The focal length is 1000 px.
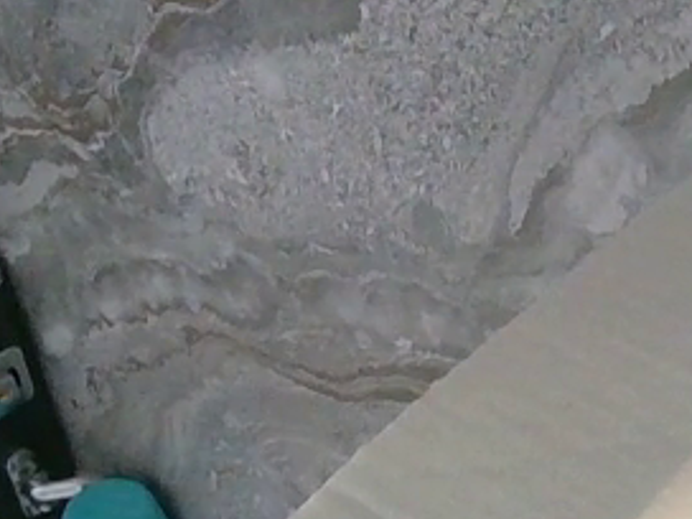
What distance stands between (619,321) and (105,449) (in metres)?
0.35

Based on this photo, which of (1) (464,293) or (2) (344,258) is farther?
(2) (344,258)

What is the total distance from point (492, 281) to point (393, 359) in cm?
5.0

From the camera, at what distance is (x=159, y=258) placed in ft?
1.07

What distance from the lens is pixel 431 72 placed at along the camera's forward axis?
0.22 m

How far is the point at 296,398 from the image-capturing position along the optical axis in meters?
0.31

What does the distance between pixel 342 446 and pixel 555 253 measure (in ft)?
0.39

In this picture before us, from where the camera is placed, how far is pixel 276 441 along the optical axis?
0.33 meters

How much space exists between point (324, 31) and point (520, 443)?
0.499 feet

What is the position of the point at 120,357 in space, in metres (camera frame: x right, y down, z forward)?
(-0.084, 0.037, 0.378)

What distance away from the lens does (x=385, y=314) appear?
0.26 m

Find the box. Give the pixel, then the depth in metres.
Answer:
(624,464), 0.095 metres

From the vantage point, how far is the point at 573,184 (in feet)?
0.67

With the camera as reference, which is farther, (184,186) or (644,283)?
(184,186)

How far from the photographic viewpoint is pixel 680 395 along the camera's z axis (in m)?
0.10

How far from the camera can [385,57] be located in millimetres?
222

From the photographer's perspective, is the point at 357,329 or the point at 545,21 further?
the point at 357,329

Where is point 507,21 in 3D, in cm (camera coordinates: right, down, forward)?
(3.2, -4.6, 19.7)
